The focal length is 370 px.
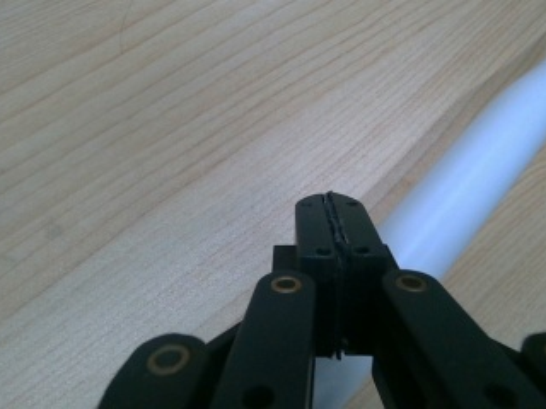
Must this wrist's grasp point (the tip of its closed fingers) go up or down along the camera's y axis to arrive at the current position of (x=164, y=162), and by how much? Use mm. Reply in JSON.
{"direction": "up", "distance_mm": 23}

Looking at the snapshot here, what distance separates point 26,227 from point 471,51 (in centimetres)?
18.9

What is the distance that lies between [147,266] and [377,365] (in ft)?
0.267

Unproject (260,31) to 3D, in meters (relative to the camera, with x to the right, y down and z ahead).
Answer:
(-0.005, -0.074, 0.158)

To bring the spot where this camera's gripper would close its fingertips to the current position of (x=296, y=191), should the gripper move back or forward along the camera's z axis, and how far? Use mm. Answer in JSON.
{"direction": "forward", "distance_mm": 22}

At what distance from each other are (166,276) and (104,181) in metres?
0.042

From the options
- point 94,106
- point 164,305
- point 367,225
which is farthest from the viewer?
point 94,106

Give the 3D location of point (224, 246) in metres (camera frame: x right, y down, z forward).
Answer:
(-0.017, 0.014, 0.128)

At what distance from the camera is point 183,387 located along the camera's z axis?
5.2cm

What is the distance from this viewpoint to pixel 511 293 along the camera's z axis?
4.90 inches

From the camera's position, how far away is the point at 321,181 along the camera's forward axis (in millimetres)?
137

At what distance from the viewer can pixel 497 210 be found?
13.4cm

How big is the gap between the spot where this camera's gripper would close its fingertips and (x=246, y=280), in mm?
31

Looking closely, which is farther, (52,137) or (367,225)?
(52,137)

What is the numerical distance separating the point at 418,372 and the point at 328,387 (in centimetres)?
4.2

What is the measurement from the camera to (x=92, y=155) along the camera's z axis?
0.451ft

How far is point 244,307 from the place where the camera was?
0.399 feet

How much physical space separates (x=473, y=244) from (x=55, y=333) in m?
0.143

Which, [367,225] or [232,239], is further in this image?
[232,239]

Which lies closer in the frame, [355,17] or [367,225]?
[367,225]

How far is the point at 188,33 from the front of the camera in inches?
6.17

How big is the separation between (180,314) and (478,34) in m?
0.170

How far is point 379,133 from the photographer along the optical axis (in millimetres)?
144

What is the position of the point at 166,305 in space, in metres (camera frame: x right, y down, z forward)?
(-0.034, 0.033, 0.121)

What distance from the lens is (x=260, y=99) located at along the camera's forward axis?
0.484ft

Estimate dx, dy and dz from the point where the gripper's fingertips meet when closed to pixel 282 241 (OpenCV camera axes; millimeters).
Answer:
(-11, 5, 16)

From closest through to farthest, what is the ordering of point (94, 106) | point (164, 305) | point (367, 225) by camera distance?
point (367, 225), point (164, 305), point (94, 106)
